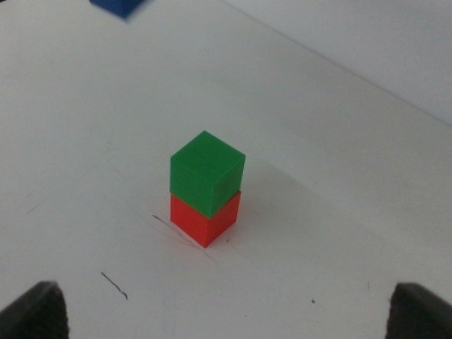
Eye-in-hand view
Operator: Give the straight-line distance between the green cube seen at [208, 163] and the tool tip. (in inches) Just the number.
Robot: 14.0
